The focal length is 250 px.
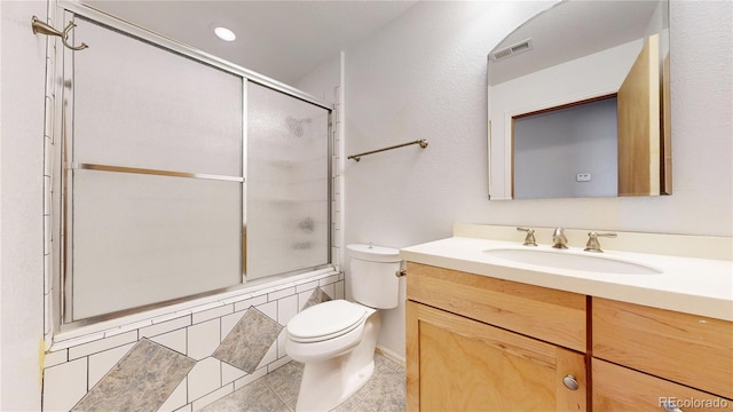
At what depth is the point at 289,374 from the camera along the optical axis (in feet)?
4.69

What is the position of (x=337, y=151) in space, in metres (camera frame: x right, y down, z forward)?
(-0.22, -0.42, 1.90)

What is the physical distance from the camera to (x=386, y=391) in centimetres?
130

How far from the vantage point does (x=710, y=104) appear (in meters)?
0.74

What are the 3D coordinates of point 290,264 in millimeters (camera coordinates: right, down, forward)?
(-510, 395, 1655)

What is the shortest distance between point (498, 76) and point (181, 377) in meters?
2.01

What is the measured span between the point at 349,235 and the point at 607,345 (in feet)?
4.80

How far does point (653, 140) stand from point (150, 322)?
2.03m

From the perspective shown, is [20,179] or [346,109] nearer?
[20,179]

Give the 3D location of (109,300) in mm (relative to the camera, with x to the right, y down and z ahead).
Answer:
(-1072, 394, 1030)

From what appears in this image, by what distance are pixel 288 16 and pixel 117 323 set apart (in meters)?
1.82

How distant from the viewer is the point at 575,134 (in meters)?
0.97

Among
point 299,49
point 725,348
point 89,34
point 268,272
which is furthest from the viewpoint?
point 299,49

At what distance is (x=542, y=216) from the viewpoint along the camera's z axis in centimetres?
103

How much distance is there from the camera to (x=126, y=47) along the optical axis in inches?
42.6

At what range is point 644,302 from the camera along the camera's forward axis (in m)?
0.49

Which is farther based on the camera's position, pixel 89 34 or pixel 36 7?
pixel 89 34

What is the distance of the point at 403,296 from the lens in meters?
1.48

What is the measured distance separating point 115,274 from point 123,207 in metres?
0.28

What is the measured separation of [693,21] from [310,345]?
1.75 m

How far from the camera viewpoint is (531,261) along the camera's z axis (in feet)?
3.07

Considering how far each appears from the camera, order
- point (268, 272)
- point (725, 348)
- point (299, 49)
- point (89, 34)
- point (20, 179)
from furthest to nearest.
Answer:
point (299, 49) → point (268, 272) → point (89, 34) → point (20, 179) → point (725, 348)

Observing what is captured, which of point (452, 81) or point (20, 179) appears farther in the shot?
point (452, 81)
